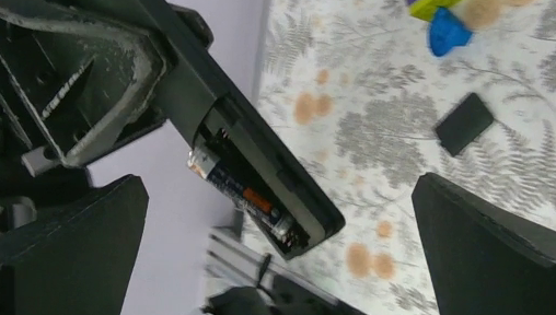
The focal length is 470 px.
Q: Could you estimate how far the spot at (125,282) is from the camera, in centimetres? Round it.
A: 13 cm
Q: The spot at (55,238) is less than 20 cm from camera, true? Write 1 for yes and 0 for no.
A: 1
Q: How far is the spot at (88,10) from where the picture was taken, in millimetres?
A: 177 mm
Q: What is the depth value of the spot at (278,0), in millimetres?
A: 731 mm
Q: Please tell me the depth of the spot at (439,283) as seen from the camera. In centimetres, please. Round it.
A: 13 cm
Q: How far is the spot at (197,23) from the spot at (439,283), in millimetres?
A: 111 mm
